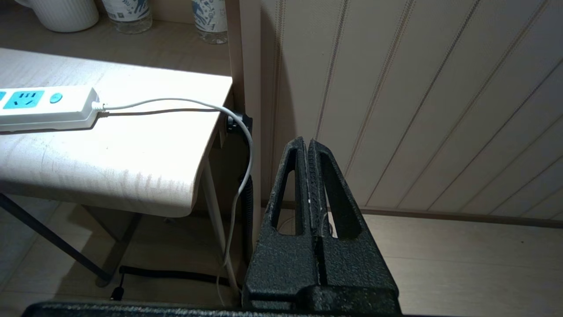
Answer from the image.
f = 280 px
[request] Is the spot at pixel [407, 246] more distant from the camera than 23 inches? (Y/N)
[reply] Y
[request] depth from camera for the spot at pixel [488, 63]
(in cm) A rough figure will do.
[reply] The depth is 64 centimeters.
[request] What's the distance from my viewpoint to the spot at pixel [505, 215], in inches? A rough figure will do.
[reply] Estimated at 46 inches.
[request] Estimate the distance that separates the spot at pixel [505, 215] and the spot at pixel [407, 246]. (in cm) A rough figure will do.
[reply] They're about 46 centimeters apart.
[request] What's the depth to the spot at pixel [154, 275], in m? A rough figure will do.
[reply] 0.94 meters, roughly.
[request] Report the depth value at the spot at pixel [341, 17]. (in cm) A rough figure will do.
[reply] Looks like 57 centimeters.
